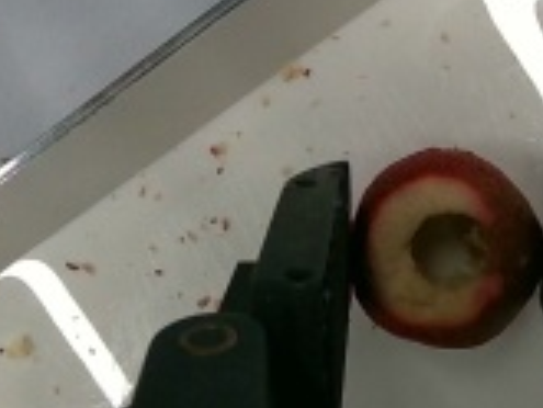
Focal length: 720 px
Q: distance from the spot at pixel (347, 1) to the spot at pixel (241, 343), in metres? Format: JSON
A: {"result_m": 0.069}
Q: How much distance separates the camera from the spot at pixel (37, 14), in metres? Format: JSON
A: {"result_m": 0.143}
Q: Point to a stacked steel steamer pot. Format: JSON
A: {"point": null}
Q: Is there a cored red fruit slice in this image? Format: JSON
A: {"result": true}
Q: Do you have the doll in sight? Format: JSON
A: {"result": false}
